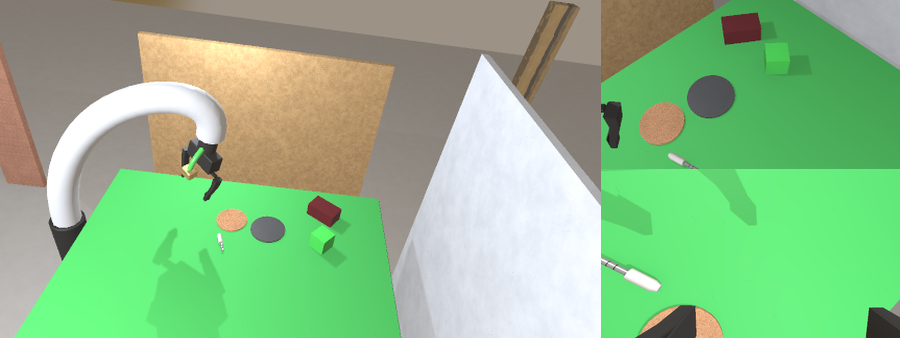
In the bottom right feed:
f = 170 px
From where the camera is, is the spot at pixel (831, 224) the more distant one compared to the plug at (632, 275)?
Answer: Yes.
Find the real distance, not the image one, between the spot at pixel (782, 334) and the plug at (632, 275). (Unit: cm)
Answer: 18.6 cm.
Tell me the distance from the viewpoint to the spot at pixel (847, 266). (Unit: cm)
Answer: 23.3 cm.
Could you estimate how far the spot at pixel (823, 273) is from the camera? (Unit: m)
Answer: 0.227 m.
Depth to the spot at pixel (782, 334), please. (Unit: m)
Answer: 0.220 m.
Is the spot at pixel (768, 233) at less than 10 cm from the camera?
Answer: No.
